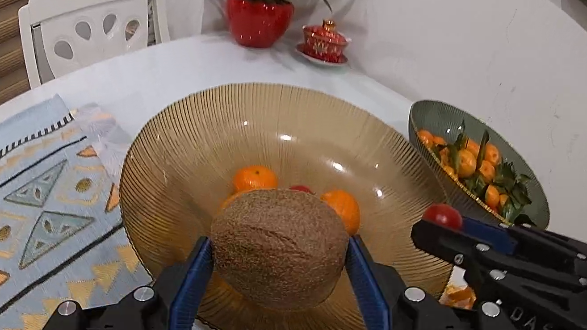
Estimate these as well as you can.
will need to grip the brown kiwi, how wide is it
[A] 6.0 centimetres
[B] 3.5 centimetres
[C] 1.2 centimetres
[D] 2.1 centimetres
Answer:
[A] 6.0 centimetres
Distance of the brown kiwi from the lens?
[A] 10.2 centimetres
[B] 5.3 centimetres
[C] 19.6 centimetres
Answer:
[A] 10.2 centimetres
